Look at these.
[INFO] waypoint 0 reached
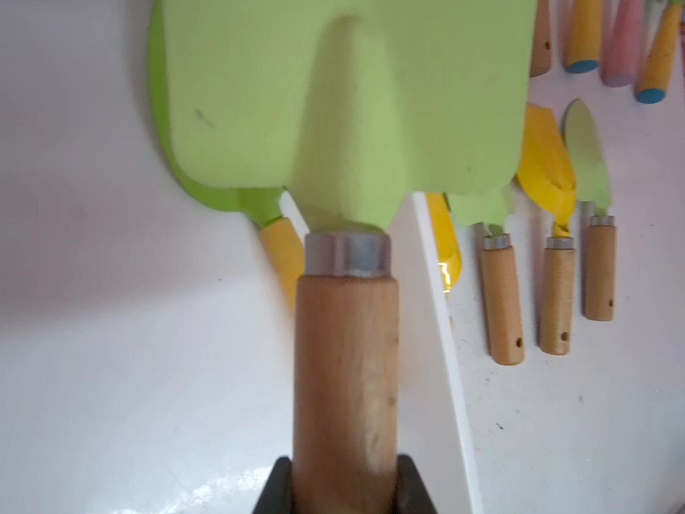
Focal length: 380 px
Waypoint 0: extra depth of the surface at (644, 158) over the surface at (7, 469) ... 0.291 meters.
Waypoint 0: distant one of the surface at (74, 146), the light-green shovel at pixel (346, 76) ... The surface at (74, 146).
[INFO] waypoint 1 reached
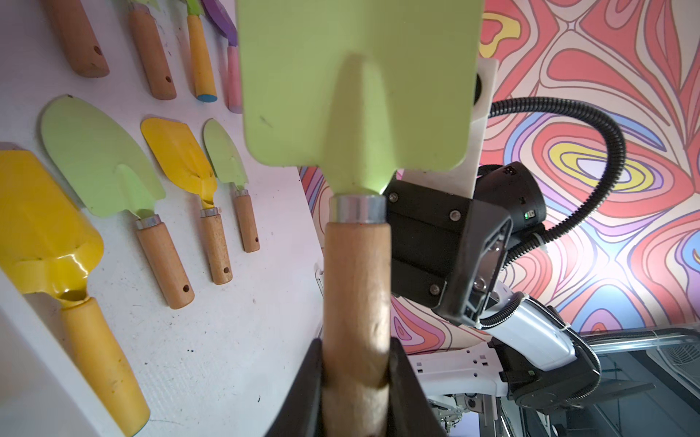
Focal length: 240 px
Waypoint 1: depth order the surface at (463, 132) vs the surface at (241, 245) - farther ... The surface at (241, 245).
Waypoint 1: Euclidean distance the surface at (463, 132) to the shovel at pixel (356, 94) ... 0.037 meters.
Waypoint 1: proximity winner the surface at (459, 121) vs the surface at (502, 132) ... The surface at (459, 121).
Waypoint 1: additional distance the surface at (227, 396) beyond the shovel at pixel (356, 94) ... 0.211 meters.
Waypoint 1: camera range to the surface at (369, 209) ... 0.078 meters.
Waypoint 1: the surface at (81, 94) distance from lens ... 0.207 meters.
